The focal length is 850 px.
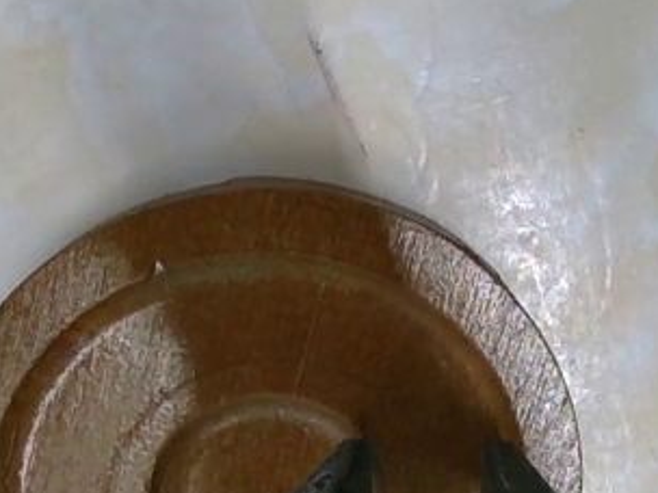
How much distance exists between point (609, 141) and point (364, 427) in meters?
0.065

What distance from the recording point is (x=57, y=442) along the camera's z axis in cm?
14.5

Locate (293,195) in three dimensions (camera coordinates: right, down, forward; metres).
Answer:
(-0.005, -0.008, 0.139)

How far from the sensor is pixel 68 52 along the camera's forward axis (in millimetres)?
141

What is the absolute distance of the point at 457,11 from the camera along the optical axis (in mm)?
141

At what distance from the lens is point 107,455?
0.478ft

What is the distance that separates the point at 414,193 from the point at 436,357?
0.093ft

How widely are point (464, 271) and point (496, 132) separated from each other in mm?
24

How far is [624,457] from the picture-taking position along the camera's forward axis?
0.155 m

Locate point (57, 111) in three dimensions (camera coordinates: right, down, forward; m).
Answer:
(-0.042, -0.021, 0.142)

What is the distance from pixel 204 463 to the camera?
0.147 metres

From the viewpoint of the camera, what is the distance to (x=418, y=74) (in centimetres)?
14.2

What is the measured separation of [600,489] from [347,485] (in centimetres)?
6.2

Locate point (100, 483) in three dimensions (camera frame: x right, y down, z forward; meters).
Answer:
(-0.038, 0.040, 0.146)

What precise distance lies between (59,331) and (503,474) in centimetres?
7.4

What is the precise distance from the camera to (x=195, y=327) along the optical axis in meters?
0.143

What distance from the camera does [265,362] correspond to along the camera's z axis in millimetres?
144

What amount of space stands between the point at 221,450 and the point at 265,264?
3.4cm
